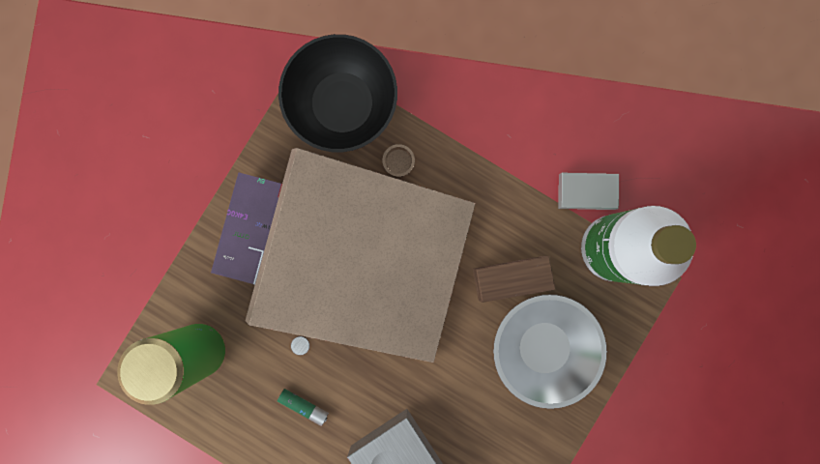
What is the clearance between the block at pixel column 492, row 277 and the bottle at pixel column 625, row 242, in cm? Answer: 4.0
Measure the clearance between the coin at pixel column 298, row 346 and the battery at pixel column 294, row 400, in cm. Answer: 3.5
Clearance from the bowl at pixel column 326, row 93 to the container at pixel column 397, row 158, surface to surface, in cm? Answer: 1.9
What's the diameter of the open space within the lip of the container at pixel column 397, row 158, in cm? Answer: 2.6
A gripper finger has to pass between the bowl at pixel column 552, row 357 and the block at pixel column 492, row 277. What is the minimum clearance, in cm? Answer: 0.4
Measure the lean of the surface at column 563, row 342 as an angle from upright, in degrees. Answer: 89
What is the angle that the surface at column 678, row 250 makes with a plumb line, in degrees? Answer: 90
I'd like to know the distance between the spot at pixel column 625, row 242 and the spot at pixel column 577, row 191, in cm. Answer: 11.7
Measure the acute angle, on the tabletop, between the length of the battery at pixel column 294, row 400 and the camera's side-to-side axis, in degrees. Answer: 29
